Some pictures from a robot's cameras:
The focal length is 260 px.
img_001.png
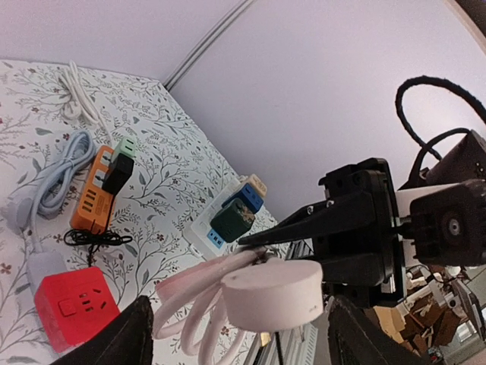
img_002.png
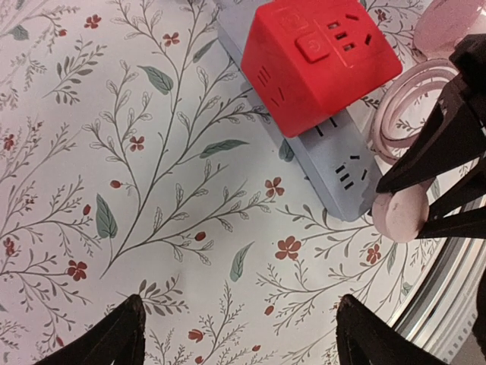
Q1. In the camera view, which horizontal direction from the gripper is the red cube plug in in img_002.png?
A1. Right.

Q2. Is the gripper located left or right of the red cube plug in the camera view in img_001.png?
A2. Right.

